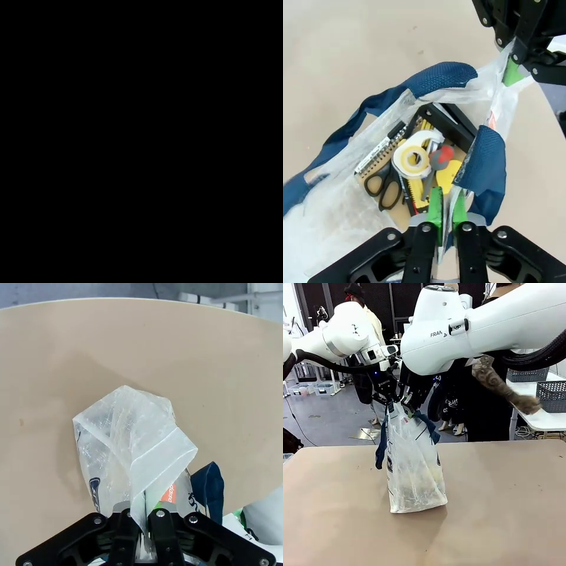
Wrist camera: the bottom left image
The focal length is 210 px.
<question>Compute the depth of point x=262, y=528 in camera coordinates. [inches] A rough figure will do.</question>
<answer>The camera is 61 inches from point x=262, y=528.</answer>
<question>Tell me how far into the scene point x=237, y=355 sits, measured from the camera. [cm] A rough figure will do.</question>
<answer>Approximately 43 centimeters.</answer>
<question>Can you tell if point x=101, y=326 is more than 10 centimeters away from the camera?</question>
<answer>Yep</answer>
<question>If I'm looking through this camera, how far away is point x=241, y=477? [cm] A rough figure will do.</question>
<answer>Close to 58 centimeters.</answer>
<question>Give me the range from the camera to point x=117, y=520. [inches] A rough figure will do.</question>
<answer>Around 4 inches.</answer>
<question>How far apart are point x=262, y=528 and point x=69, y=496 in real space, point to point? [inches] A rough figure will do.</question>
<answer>Roughly 73 inches in a straight line.</answer>
